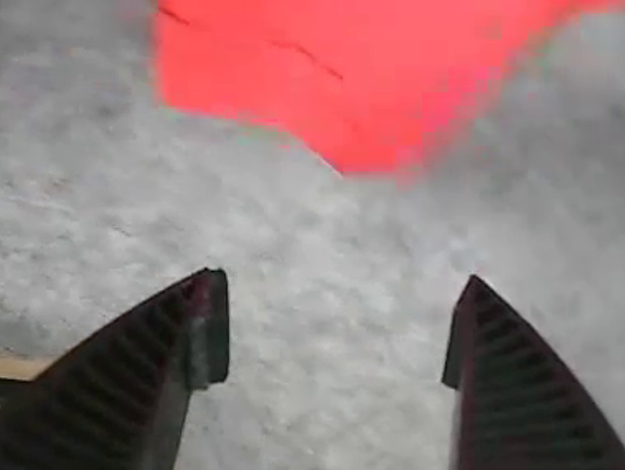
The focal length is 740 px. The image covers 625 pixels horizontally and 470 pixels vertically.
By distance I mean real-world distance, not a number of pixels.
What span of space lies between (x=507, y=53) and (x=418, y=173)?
0.035 m

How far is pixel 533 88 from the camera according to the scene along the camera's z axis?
16.3 cm

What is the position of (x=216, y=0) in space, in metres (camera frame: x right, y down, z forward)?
(-0.020, -0.049, 0.153)

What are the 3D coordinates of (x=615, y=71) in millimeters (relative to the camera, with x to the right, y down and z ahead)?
(65, -35, 160)

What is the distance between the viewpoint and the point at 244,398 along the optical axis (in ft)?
0.752

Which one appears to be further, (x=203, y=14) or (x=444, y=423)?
(x=444, y=423)

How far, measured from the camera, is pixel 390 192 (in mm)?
181

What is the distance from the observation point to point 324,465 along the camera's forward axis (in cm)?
24.5

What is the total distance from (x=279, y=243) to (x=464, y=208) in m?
0.047

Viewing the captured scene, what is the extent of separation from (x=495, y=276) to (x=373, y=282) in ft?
0.103

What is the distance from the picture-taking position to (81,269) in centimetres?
20.1

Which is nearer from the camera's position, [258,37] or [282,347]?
[258,37]

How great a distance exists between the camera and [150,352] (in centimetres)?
11.1

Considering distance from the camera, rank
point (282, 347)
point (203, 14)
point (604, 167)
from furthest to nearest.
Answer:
point (282, 347)
point (604, 167)
point (203, 14)

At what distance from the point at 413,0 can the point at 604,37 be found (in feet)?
0.133

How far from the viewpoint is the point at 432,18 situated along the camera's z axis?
6.05 inches

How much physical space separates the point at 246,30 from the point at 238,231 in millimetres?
55

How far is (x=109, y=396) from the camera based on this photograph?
0.099m

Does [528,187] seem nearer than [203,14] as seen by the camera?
No

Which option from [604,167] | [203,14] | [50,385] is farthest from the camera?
[604,167]

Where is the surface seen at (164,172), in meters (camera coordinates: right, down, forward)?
(-0.036, -0.015, 0.180)

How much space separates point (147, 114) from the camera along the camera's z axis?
0.558 ft
